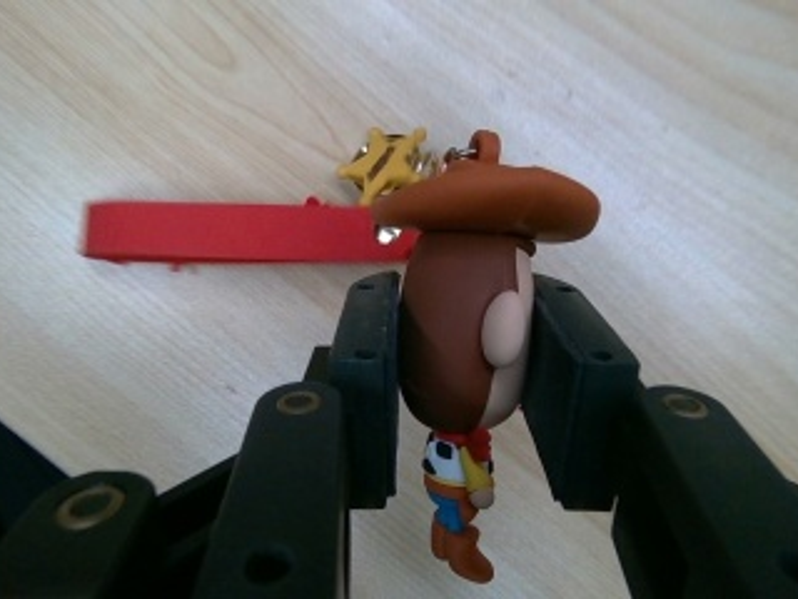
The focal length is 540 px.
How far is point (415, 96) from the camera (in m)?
0.174
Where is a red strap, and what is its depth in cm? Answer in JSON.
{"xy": [138, 230], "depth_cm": 15.9}
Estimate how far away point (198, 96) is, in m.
0.172
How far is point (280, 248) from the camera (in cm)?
15.3
